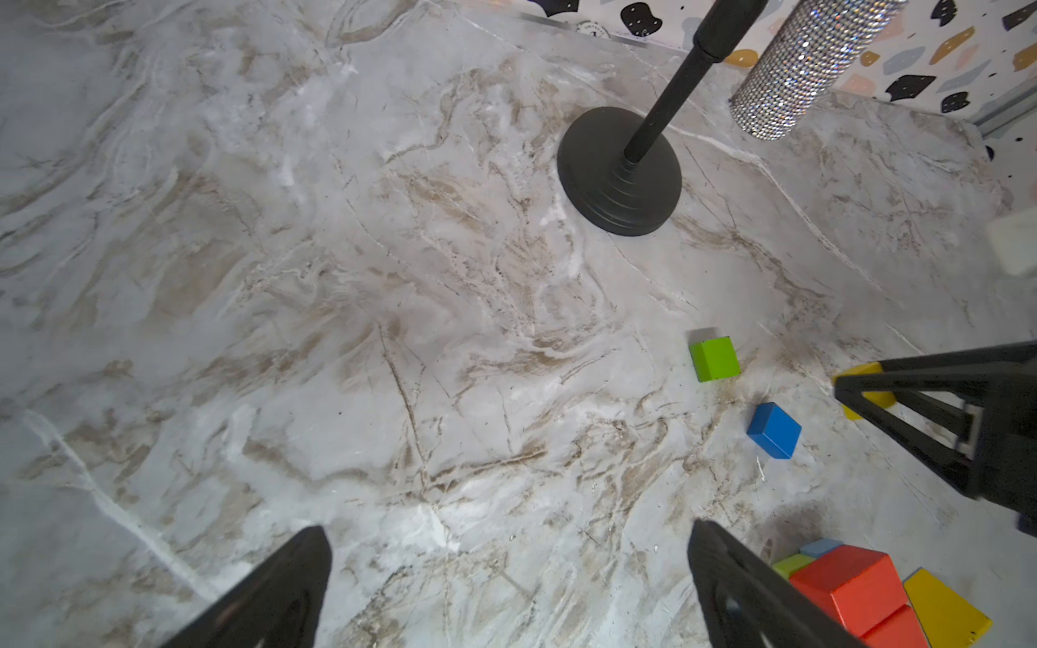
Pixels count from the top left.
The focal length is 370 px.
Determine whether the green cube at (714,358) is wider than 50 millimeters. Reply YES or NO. NO.
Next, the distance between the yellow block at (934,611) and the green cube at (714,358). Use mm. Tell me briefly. ~251 millimeters
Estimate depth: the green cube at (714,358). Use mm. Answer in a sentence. The green cube at (714,358) sits about 288 millimeters away.
